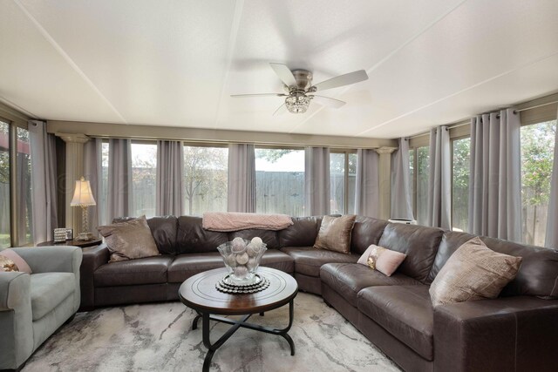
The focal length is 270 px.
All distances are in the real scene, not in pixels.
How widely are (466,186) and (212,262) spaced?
3.82 m

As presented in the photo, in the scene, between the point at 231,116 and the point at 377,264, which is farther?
the point at 231,116

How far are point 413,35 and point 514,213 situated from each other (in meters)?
2.64

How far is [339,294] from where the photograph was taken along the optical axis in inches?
100

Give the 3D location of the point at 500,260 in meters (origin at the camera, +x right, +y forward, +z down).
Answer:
(1.32, 1.61, 0.44)

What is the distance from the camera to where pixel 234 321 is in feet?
7.11

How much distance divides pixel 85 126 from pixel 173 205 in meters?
1.78

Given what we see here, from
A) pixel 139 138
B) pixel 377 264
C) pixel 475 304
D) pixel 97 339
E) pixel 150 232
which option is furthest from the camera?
pixel 139 138

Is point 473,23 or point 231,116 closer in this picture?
point 473,23

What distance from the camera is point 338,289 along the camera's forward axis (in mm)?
2504

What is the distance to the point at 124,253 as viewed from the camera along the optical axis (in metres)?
2.93

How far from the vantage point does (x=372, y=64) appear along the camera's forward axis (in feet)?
7.41

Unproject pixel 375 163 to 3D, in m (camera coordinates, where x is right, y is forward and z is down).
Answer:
(2.03, 5.68, -0.48)

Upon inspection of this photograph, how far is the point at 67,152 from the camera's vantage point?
420cm

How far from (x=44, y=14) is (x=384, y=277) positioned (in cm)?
310

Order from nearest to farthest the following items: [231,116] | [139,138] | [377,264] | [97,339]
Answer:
[97,339], [377,264], [231,116], [139,138]

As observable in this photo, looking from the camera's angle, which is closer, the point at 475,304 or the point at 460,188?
the point at 475,304

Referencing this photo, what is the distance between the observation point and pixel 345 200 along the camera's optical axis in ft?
18.4

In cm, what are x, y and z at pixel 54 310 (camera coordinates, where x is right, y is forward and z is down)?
(-176, 212, 98)

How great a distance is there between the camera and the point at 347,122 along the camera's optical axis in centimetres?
419

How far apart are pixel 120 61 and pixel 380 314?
277 centimetres

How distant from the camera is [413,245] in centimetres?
256

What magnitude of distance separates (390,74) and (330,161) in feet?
10.1
